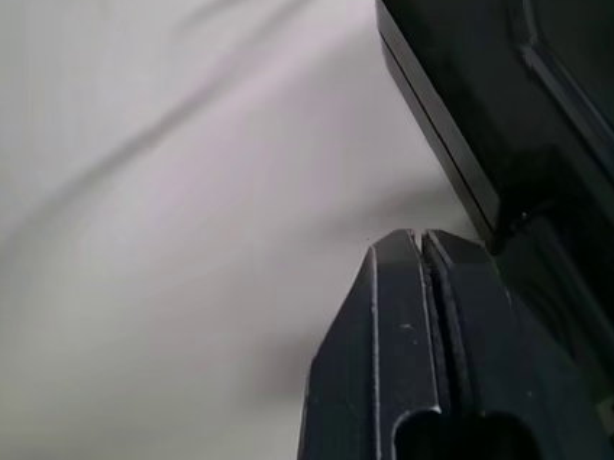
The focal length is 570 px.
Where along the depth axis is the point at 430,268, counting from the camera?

~8.5 centimetres

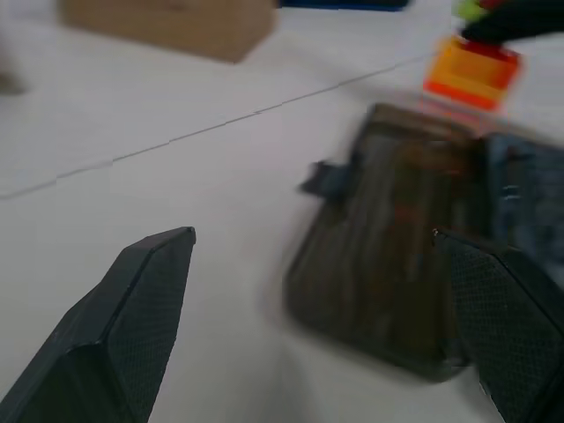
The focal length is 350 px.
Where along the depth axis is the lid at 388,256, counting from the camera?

~17.7 centimetres

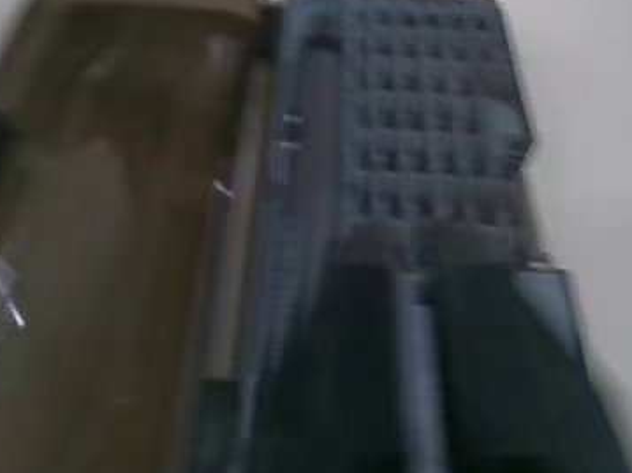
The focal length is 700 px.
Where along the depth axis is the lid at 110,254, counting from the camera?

~18.1 centimetres

